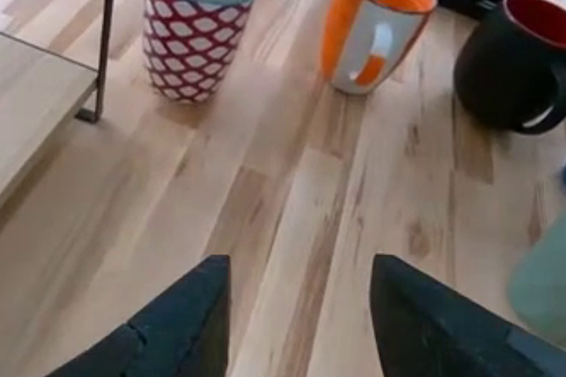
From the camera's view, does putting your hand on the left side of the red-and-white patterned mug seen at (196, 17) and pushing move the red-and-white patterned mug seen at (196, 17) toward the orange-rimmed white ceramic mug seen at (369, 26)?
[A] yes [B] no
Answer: [A]
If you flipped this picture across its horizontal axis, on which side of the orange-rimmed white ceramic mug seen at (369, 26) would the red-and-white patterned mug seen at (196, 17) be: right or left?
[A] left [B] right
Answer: [A]
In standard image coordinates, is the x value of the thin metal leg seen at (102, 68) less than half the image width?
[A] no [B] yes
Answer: [B]
